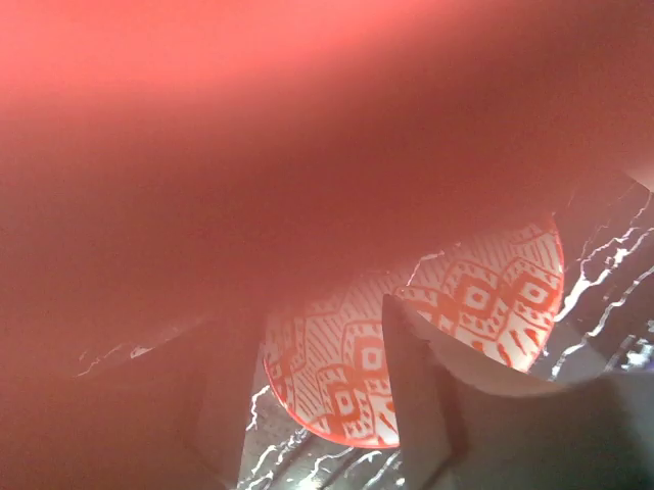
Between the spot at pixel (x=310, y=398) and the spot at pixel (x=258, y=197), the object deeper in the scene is the spot at pixel (x=258, y=197).
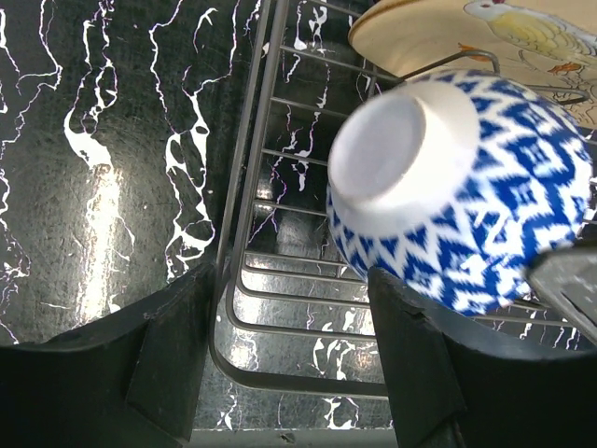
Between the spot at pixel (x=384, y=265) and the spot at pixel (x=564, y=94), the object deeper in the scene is the spot at pixel (x=564, y=94).
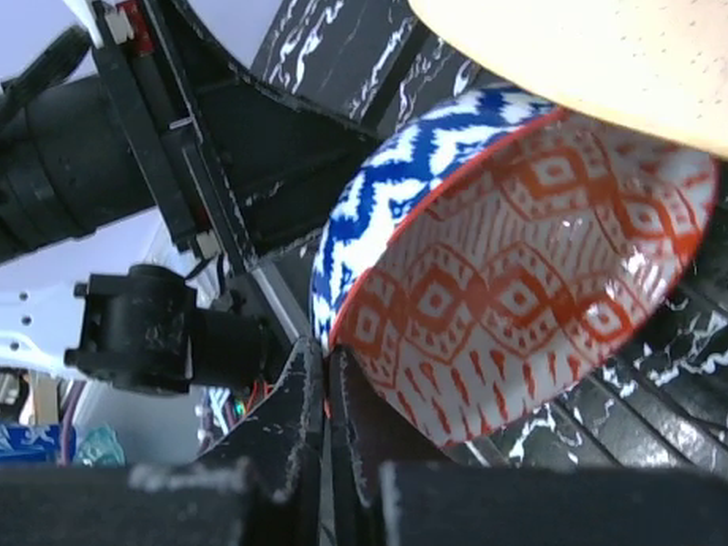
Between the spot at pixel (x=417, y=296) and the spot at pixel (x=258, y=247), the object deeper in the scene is the spot at pixel (x=258, y=247).
